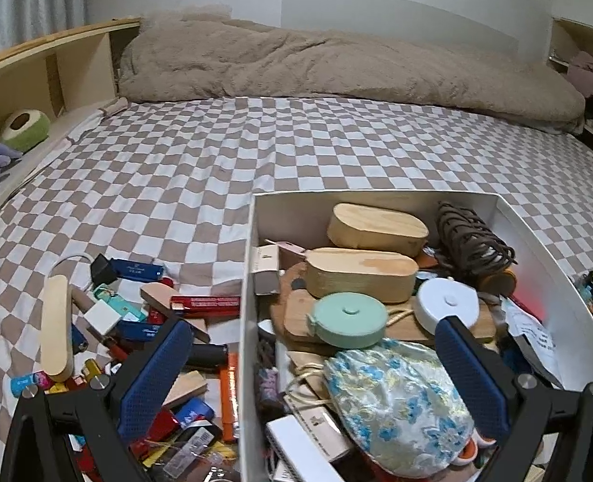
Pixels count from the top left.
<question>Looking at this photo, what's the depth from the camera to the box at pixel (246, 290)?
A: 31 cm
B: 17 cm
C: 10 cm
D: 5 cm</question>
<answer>B</answer>
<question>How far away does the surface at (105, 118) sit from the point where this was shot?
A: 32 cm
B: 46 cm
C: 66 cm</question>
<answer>C</answer>
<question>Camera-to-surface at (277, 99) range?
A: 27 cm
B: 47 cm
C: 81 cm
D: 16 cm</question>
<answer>C</answer>
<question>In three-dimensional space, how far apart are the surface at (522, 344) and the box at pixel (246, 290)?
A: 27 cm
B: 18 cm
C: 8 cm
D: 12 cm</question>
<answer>B</answer>
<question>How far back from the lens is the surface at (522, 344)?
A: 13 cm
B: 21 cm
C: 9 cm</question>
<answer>A</answer>
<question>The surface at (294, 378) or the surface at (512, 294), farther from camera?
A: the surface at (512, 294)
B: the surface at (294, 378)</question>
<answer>A</answer>
